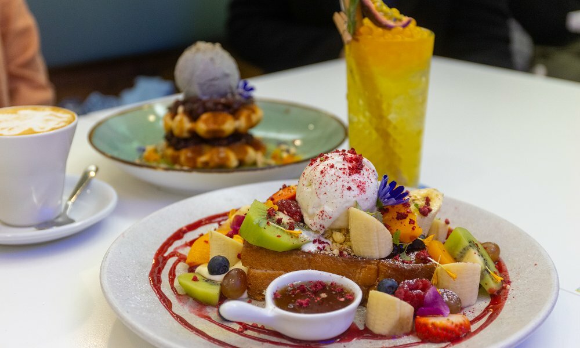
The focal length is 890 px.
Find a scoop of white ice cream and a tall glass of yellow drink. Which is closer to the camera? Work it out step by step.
Scoop of white ice cream: pixel (336, 189), depth ≈ 57.2 cm
Tall glass of yellow drink: pixel (389, 95), depth ≈ 68.9 cm
Comparison: 57.2 < 68.9
Answer: scoop of white ice cream
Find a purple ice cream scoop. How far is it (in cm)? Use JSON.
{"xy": [206, 71], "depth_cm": 78.0}
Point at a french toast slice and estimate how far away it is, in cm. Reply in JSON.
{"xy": [324, 263], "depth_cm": 57.4}
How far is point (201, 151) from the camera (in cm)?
77.6
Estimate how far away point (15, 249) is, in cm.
63.7
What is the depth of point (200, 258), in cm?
60.0
